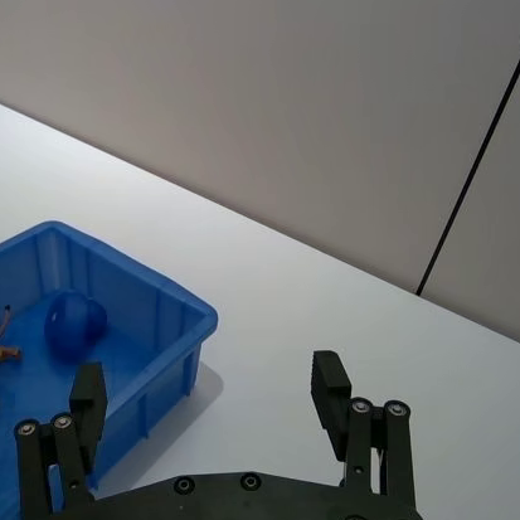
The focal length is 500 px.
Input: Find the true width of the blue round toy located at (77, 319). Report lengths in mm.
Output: 44 mm
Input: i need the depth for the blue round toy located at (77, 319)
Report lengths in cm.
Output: 37.9 cm
